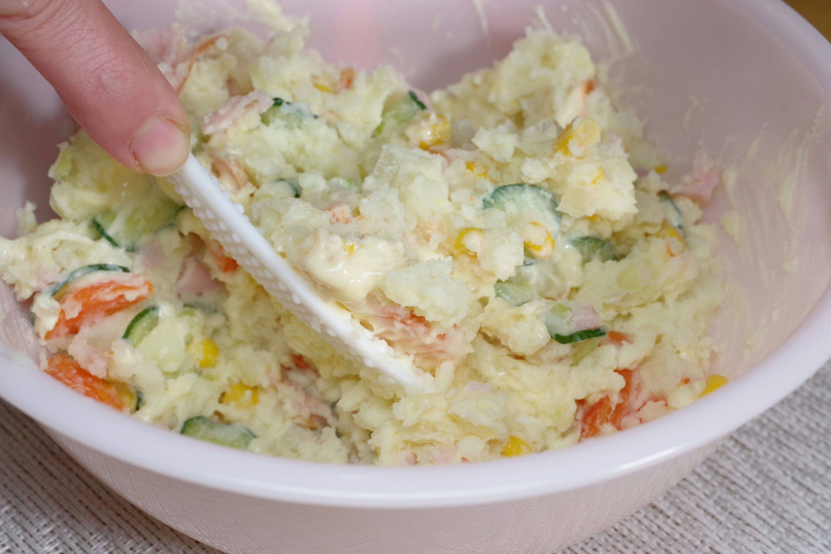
Operator: The length of the orange carrot slice located at (98, 302) is what, in centimetres?
Robot: about 3.0 centimeters
Operator: What is the depth value of the orange carrot slice located at (98, 302), in centimetres?
Robot: about 30.1 centimeters
